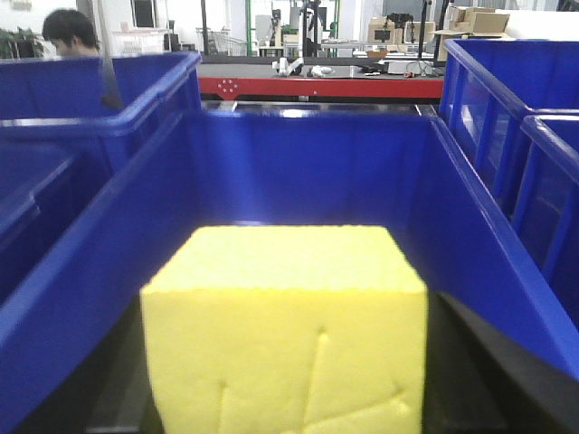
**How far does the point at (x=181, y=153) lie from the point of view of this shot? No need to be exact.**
23 in.

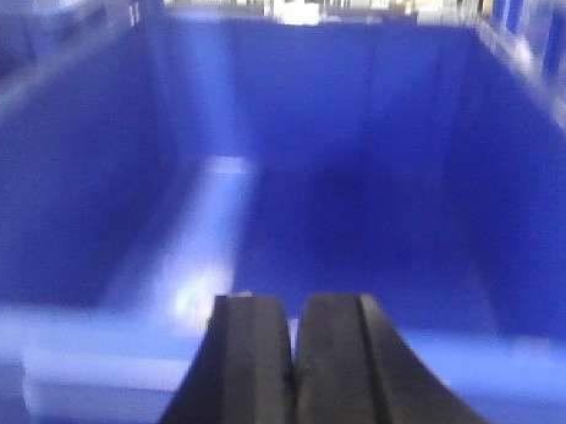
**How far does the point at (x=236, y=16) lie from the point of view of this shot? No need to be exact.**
24 in.

